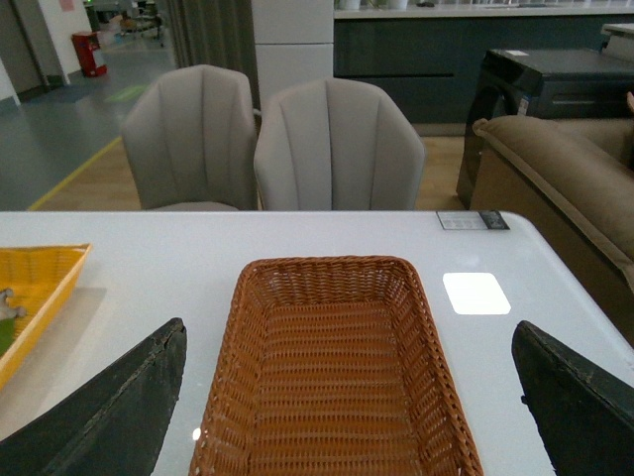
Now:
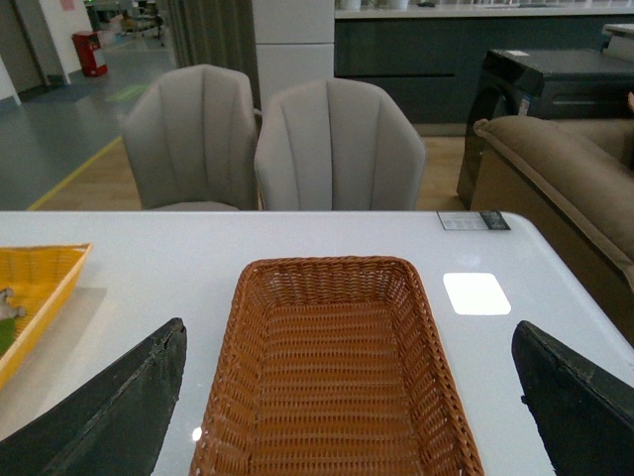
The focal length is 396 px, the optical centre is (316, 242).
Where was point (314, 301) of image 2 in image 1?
[313, 301]
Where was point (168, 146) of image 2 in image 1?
[168, 146]
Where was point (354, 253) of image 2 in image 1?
[353, 253]
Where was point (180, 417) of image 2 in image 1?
[180, 417]
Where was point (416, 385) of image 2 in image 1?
[415, 384]
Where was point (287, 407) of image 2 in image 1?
[287, 406]
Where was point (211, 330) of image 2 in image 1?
[211, 330]
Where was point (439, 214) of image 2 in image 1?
[438, 214]
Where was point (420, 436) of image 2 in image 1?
[419, 435]
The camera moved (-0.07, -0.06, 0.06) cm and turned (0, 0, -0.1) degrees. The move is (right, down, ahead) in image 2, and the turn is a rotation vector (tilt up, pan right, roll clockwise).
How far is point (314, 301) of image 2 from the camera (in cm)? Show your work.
Same point in image 1: (313, 301)
Lens distortion: small
With the camera's turn undone = (313, 301) rotated by (0, 0, 0.1) degrees = (313, 301)
Disparity in x = 313 − 314 = -1 px, too small to triangulate
Depth by eye ≈ 58.1 cm
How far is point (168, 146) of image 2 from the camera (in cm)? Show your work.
Same point in image 1: (168, 146)
Lens distortion: small
With the camera's turn undone = (168, 146) rotated by (0, 0, 0.1) degrees = (168, 146)
Disparity in x = 168 − 168 = 0 px, too small to triangulate
Depth by eye ≈ 141.4 cm
